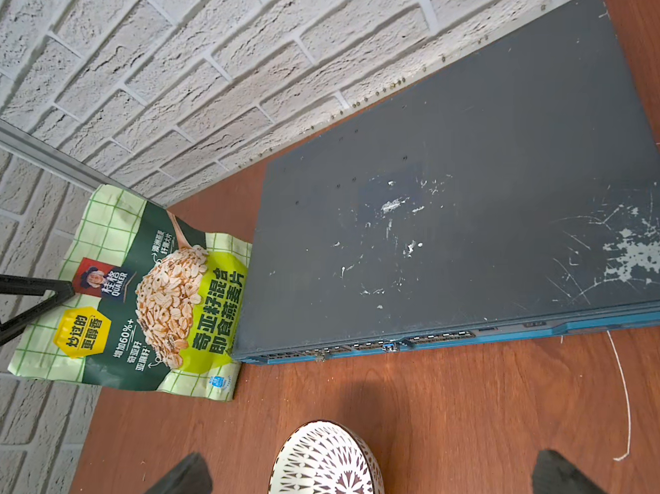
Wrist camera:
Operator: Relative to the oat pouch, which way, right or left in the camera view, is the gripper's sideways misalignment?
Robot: right
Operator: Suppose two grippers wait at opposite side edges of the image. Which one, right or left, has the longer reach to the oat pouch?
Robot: right
